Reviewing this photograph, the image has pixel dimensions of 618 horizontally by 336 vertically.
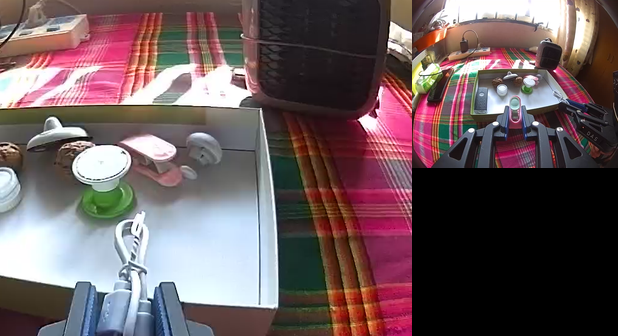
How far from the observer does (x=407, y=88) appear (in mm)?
377

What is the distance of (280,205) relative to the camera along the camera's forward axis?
23.1 cm

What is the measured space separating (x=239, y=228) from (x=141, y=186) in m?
0.069

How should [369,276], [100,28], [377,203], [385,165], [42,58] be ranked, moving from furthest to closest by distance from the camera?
[100,28] > [42,58] > [385,165] > [377,203] > [369,276]

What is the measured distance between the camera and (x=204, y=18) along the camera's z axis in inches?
20.42

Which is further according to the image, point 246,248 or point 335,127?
point 335,127

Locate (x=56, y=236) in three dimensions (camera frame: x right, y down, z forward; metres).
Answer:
(-0.087, 0.040, 0.205)

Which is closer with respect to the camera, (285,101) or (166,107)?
(166,107)

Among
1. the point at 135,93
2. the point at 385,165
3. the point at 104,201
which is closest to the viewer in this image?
the point at 104,201

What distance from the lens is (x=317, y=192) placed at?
0.242 meters

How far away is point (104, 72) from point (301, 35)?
0.209m

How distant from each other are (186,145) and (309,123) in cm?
11.8

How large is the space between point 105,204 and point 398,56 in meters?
0.405

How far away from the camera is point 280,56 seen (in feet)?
0.916

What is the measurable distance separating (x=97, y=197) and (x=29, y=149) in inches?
2.65

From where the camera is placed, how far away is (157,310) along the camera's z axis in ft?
0.336

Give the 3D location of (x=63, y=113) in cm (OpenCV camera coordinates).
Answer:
(-10.1, -4.1, 25.5)

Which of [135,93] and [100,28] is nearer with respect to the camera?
[135,93]

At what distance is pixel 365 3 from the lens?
23.8 centimetres

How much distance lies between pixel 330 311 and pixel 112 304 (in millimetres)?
121

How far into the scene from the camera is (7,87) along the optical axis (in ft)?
1.170

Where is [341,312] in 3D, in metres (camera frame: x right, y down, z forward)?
(0.073, 0.071, 0.175)

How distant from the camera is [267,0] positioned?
25.7 centimetres
